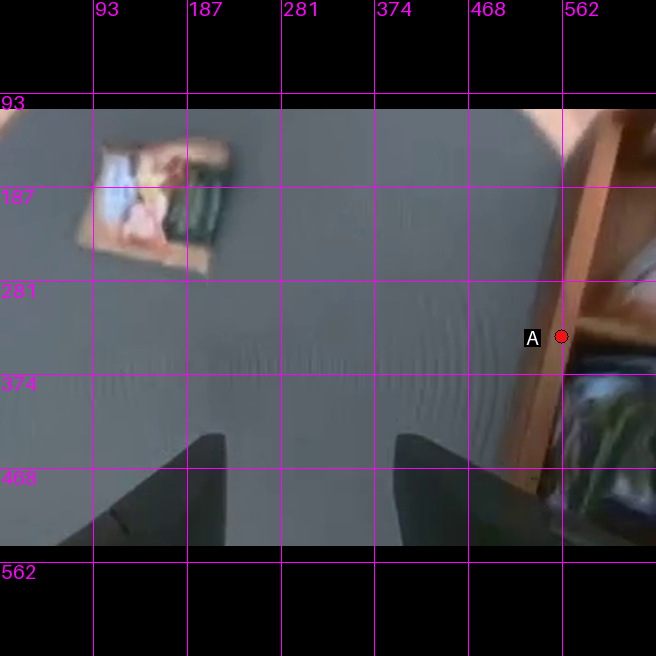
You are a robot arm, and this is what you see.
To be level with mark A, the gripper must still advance 11.3 centimetres.
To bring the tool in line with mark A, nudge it right.
